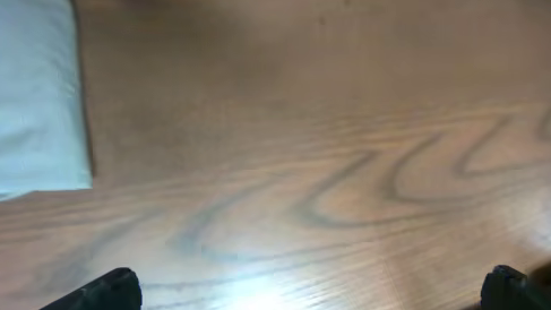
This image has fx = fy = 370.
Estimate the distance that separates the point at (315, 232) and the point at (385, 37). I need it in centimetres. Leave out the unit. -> 22.4
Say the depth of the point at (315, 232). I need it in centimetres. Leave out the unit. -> 36.4
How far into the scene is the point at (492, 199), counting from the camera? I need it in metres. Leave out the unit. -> 0.418
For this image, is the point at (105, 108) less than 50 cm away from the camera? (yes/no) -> yes
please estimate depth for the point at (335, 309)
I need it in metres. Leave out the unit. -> 0.363
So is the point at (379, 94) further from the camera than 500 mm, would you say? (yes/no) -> no
